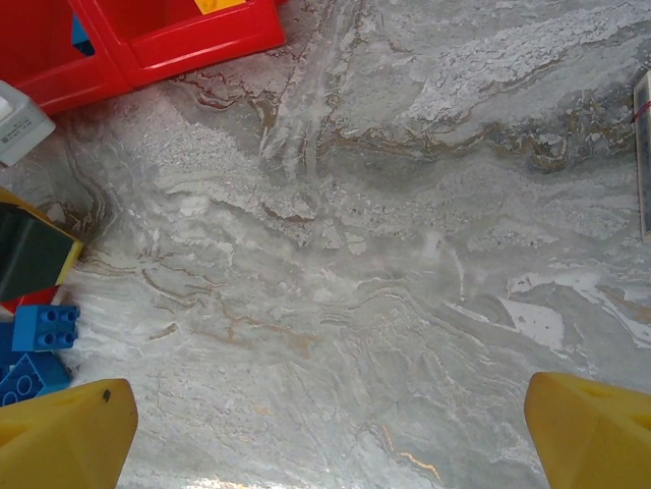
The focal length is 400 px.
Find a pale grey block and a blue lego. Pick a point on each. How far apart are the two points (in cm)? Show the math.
Pale grey block: pixel (19, 120), depth ≈ 23.4 cm
Blue lego: pixel (46, 326), depth ≈ 27.8 cm
Offset across the image ≈ 13.2 cm
Depth offset = 27.8 - 23.4 = 4.4 cm
Distance = √(offset across the image² + depth offset²) = √(13.2² + 4.4²) = 13.9 cm
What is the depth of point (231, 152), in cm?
28.9
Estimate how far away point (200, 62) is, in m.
0.28
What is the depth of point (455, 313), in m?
0.23
